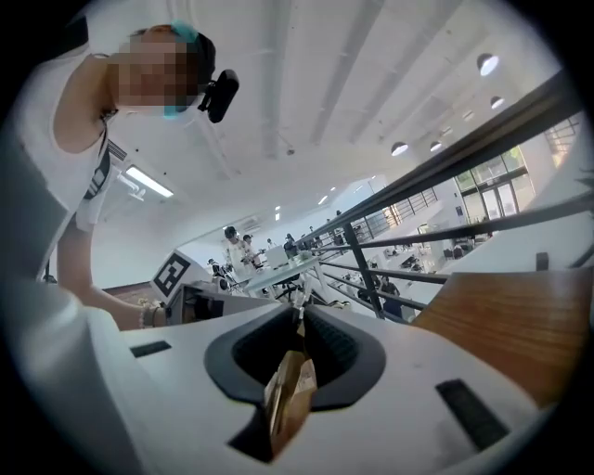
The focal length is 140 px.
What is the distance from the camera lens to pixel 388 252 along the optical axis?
13.996ft

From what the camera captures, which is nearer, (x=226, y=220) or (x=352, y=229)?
(x=352, y=229)

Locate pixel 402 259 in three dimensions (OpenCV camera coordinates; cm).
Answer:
(362.1, 85.9, 412.8)

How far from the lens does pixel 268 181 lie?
389.7cm

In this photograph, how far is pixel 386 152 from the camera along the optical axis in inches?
178.02

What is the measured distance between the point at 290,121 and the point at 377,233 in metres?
4.330

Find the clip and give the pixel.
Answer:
(290,390)

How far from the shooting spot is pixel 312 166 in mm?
4094

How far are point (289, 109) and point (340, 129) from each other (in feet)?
6.458

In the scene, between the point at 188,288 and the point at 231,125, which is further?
the point at 231,125

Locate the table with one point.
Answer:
(519, 315)

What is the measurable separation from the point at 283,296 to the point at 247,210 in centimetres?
251.3

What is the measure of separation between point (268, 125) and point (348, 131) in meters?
2.695

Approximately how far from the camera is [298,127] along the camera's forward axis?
3.133 m

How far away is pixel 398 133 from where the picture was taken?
4.072m

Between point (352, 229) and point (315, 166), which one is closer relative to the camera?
point (352, 229)

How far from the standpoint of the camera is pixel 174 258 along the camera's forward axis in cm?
15.7

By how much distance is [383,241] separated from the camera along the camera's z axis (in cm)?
66.5

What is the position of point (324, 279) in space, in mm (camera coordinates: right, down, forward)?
(285, 482, 1429)
